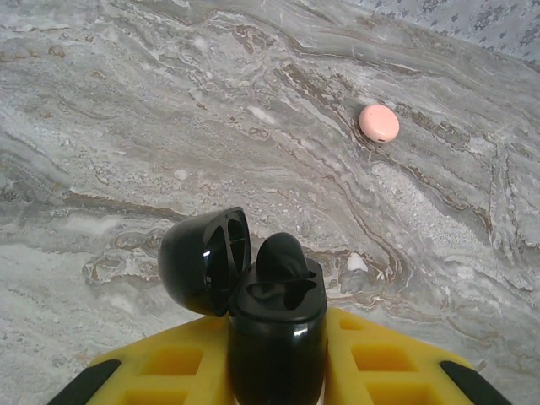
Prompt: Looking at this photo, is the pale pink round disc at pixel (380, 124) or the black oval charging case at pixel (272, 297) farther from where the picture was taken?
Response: The pale pink round disc.

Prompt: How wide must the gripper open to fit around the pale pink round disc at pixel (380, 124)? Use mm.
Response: About 48 millimeters.

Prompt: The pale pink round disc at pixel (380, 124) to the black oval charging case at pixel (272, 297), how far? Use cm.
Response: About 34.9 centimeters.

